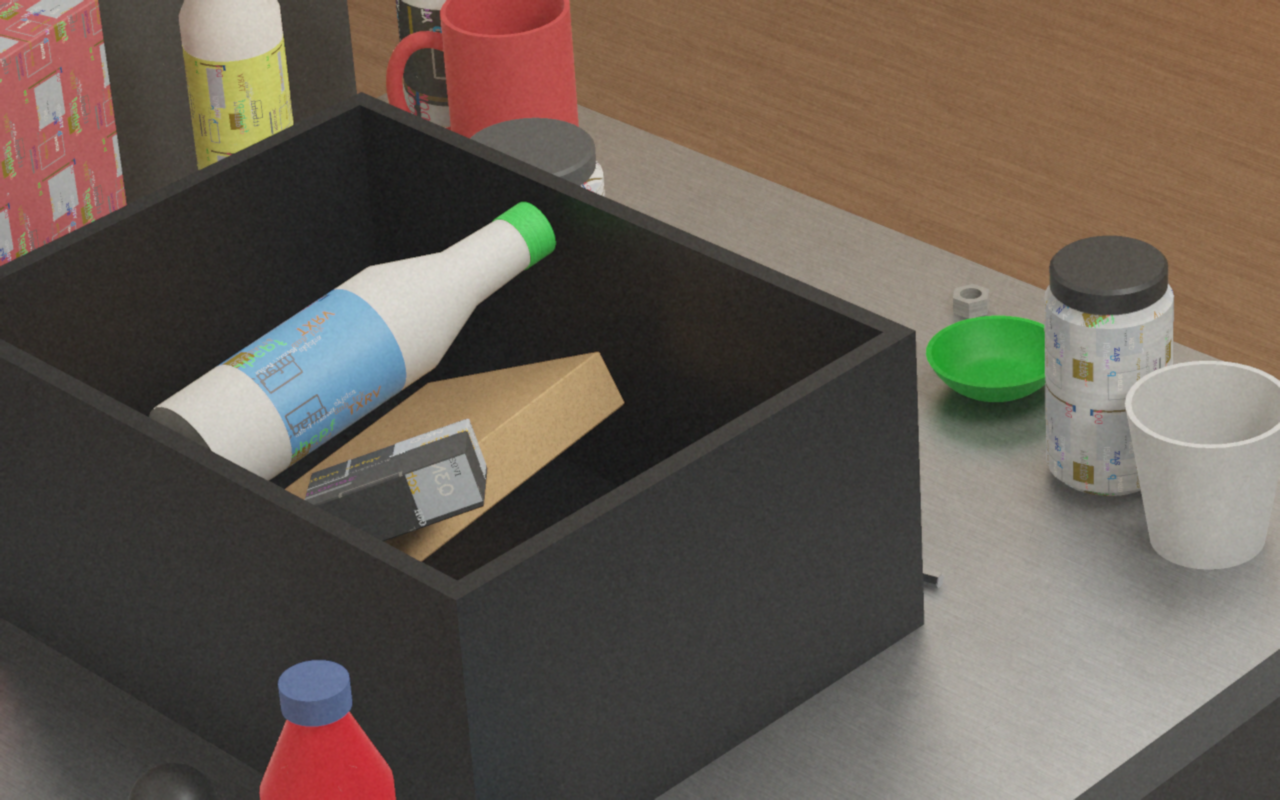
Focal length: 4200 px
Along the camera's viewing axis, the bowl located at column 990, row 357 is 7.6 ft out.
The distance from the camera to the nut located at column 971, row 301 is 7.7 ft.
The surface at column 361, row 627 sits 6.2 ft from the camera.
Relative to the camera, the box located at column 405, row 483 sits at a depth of 6.5 ft.
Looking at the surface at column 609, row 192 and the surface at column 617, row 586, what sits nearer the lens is the surface at column 617, row 586.
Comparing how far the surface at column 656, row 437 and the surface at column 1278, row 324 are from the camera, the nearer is the surface at column 656, row 437.
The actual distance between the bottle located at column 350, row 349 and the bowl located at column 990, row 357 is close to 1.4 ft.
